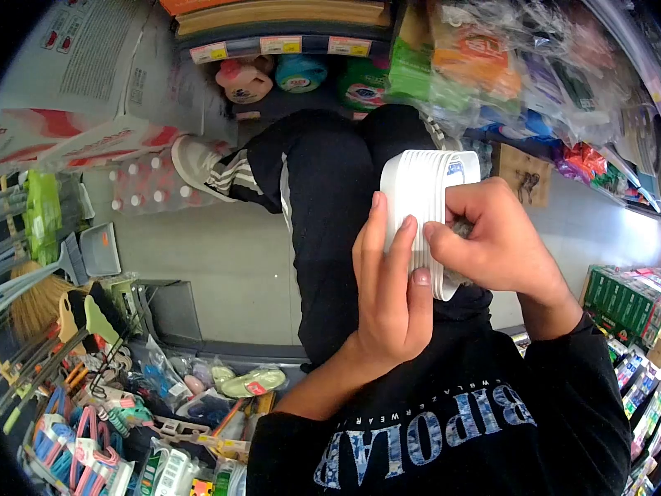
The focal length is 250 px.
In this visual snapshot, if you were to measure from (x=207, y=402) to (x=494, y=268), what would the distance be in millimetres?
1030

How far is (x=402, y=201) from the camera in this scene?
20.2 cm

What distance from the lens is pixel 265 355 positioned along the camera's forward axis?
37.34 inches

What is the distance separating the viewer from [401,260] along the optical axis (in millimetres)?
195

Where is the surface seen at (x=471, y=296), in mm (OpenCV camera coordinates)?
(212, 72, 336)

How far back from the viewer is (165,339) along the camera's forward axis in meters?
0.964

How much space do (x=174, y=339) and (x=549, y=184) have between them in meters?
1.819

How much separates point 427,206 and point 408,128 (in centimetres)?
18.2

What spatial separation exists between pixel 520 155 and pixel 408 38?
2.359ft

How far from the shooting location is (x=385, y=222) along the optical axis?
0.208 metres

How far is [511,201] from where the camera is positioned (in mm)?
150

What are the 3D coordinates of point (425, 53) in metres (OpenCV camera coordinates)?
(0.142, -0.311, 0.292)

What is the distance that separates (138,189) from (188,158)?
0.710 feet

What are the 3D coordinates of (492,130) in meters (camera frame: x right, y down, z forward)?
(0.595, -0.446, 0.728)

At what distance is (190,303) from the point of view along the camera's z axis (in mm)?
967

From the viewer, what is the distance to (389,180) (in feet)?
0.689

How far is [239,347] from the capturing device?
0.995 meters

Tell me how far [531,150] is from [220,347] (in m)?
1.533
